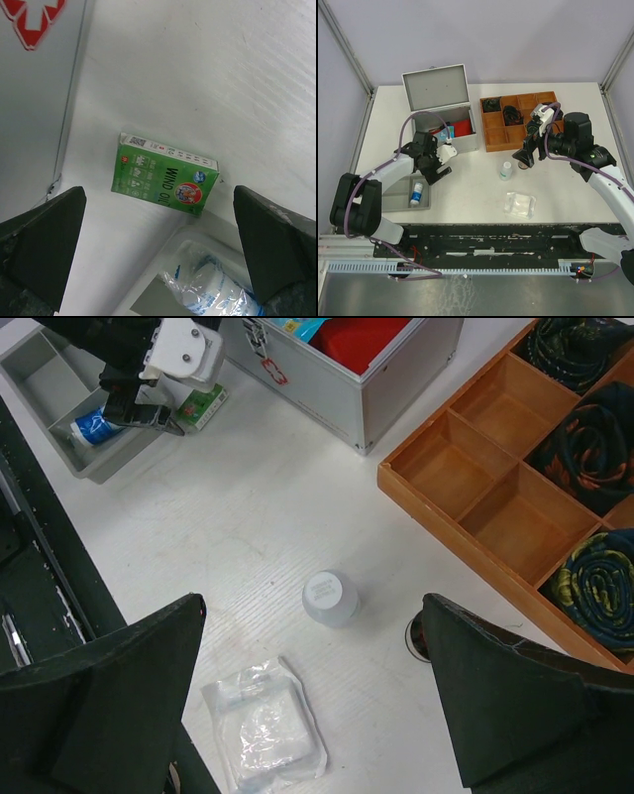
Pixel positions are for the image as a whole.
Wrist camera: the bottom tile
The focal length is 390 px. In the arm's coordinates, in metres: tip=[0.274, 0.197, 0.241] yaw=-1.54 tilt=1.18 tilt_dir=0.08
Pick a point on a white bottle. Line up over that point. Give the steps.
White bottle: at (329, 595)
Where the gripper would land: (347, 642)
Offset right in the image ≈ -0.006 m
Offset up in the image ≈ 0.027 m
Image right, in the arm's axes = (cos(yaw), sin(yaw)) = (cos(-1.54), sin(-1.54)) = (0.031, -1.000)
Image up, in the arm's axes = (-sin(yaw), cos(yaw)) = (1.000, 0.031)
Move = offset right × image right + offset up × image up = -0.006 × (0.031, -1.000) + 0.027 × (1.000, 0.031) = (0.027, 0.007) m
Target = tip + move = (0.274, 0.197) + (0.027, 0.007) = (0.301, 0.204) m
Distance to move = √(0.027² + 0.007²) = 0.028 m
Already lined up (within 0.02 m)? 0.028 ≥ 0.02, so no
